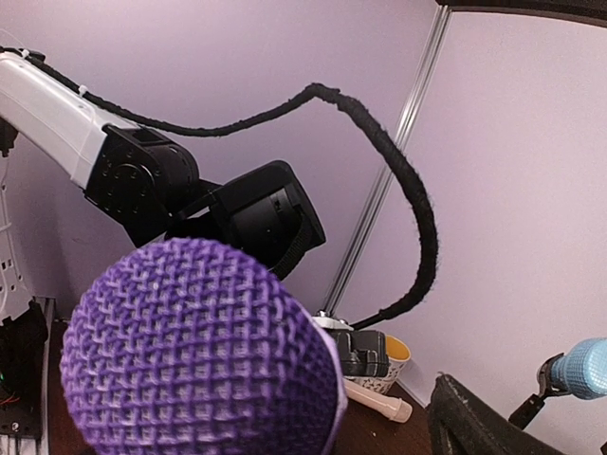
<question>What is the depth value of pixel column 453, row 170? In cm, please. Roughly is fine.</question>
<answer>68 cm.</answer>
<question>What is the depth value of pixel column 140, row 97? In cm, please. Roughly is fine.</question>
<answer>46 cm.</answer>
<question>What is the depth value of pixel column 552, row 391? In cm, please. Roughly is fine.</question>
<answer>21 cm.</answer>
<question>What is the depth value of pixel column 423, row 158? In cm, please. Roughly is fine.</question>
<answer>75 cm.</answer>
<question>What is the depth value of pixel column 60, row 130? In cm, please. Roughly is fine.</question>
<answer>18 cm.</answer>
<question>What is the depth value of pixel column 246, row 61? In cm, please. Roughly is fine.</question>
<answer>53 cm.</answer>
